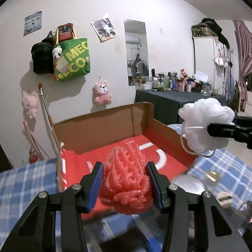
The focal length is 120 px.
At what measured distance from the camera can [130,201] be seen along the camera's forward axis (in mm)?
71

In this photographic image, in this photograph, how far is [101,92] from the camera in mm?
1131

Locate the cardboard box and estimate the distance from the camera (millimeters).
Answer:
(104,124), 407 millimeters

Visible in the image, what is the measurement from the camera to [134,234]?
120 mm

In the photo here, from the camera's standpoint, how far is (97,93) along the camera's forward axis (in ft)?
3.751

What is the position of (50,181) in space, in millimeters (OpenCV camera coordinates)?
(-230, 166, 278)

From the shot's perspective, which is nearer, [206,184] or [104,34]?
[206,184]

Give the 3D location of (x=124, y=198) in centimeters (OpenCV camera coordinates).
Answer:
(-0.1, 5.1, 7.3)

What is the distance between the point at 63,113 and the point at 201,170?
1248 mm

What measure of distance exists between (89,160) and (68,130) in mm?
119

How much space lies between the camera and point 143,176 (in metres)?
0.092

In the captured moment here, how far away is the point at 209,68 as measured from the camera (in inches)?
55.30

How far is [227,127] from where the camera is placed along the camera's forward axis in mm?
115

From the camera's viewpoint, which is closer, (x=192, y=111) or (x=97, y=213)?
(x=192, y=111)

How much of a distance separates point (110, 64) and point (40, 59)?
28.19 inches

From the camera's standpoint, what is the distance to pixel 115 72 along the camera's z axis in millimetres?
1213

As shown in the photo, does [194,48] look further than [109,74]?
Yes

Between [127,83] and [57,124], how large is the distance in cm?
112.9
